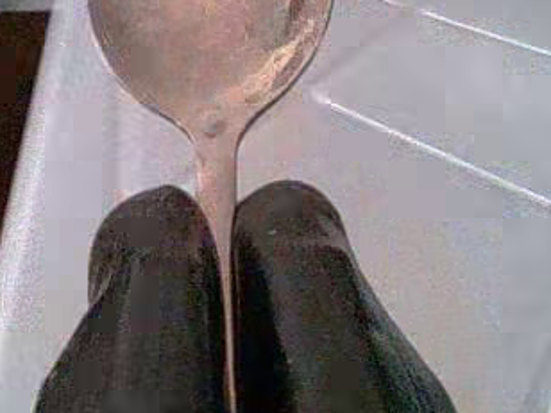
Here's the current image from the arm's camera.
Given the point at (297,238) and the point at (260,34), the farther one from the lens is the point at (260,34).
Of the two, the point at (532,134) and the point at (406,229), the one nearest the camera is the point at (406,229).
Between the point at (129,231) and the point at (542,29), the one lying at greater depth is the point at (542,29).
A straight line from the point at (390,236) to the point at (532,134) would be 8.4 centimetres long.
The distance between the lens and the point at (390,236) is 20.8 centimetres.
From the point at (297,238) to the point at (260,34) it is 4.7 centimetres.
